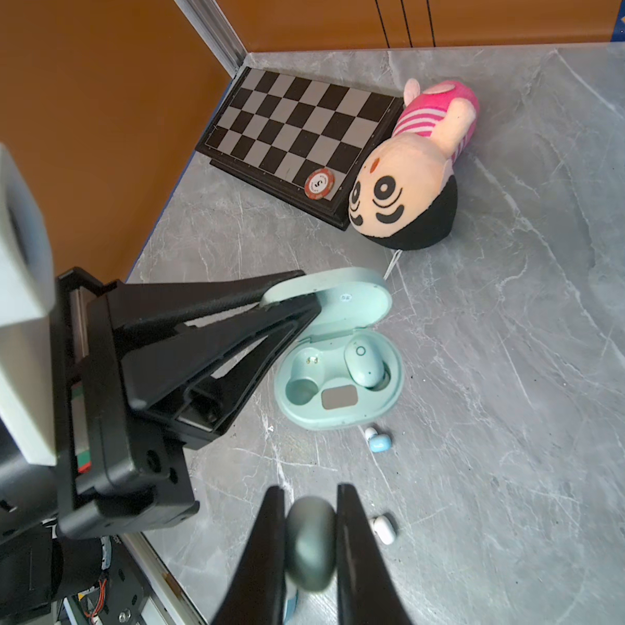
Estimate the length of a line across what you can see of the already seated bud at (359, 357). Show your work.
True size ≈ 2.1 cm
Edge pixels: (349, 343), (379, 384)
Size in pixels = √((379 - 349)² + (384 - 343)²) = 51 px
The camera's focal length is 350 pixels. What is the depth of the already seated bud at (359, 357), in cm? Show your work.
Distance from the camera = focal length × true size / size in pixels = 350 × 2.1 / 51 = 14.4 cm
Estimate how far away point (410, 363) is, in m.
0.36
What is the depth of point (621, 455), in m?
0.27
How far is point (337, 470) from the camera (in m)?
0.36
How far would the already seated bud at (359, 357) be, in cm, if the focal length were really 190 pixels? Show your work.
Distance from the camera = focal length × true size / size in pixels = 190 × 2.1 / 51 = 7.8 cm
